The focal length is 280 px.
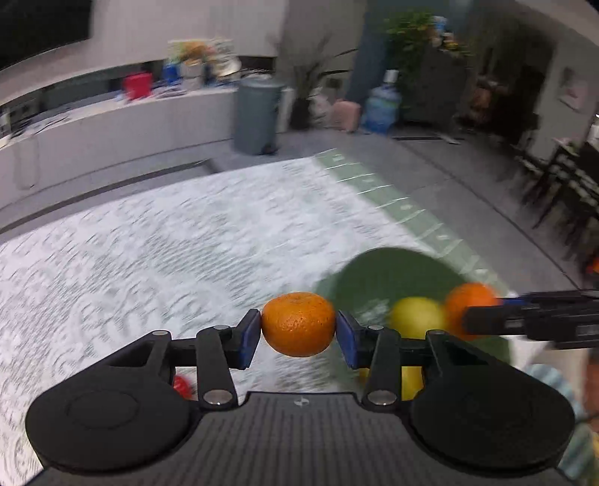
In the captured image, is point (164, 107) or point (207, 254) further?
point (164, 107)

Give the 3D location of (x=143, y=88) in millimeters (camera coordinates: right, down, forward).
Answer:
(-817, -846, 1109)

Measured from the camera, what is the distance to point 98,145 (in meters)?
1.043

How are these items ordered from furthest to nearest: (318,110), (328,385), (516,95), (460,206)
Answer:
(516,95) > (318,110) > (460,206) > (328,385)

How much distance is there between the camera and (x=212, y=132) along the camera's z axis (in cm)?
143.7

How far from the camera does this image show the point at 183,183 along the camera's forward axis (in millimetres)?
446

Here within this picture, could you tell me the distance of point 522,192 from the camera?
2257 mm

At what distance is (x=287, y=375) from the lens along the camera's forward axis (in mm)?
253

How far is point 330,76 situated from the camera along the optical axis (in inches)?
78.58

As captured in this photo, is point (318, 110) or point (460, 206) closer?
point (460, 206)

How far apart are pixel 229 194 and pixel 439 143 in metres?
2.813

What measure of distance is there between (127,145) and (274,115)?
0.791 meters

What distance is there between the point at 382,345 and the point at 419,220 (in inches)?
18.40

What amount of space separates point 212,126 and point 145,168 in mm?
449

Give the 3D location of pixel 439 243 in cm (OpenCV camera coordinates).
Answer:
(25.0, -1.1, 46.1)

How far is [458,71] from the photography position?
2.385 meters

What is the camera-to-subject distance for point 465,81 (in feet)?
8.466

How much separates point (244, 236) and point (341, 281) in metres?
0.181

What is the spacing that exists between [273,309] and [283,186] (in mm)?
382

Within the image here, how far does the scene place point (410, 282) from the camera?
0.315 meters

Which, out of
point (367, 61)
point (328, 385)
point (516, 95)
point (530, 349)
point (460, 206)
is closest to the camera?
point (328, 385)

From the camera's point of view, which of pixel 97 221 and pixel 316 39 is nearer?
pixel 97 221

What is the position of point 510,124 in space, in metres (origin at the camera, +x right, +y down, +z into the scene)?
(3.610, -2.168, 3.439)
